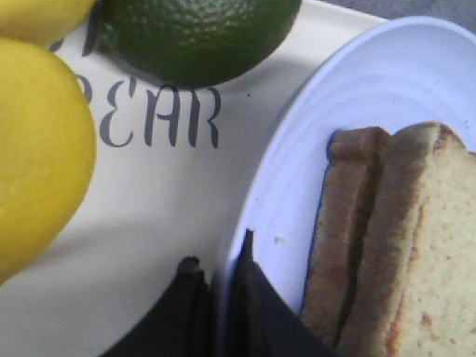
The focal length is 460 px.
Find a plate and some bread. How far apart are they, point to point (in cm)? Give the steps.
Plate: at (177, 165), depth: about 20.0 cm
Bread: at (357, 151), depth: about 17.8 cm
Offset in the image plane: about 7.2 cm
Depth offset = 20.0 - 17.8 = 2.2 cm
Distance = sqrt(offset in the image plane^2 + depth offset^2) = sqrt(7.2^2 + 2.2^2) = 7.5 cm
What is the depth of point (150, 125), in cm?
19.8
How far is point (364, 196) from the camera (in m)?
0.175
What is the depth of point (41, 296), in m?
0.155
